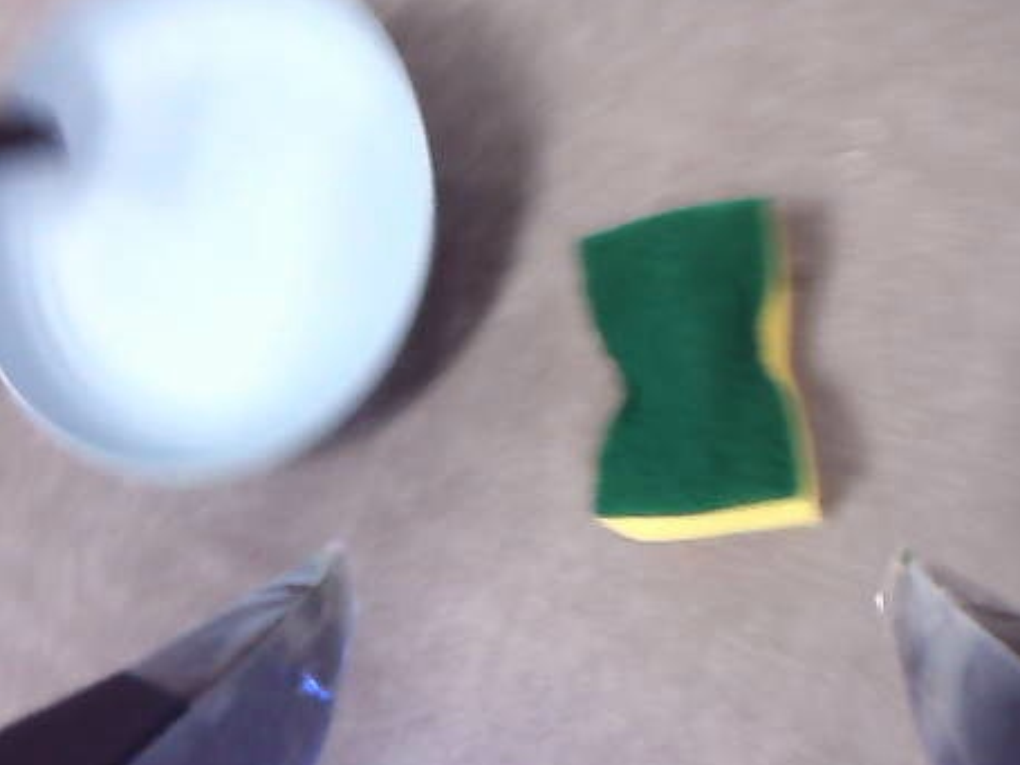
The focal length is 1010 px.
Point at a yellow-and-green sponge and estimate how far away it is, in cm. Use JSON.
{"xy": [698, 371], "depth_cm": 31.0}
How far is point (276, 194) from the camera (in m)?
0.437
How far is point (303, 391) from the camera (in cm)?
39.8
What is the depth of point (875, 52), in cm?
35.8
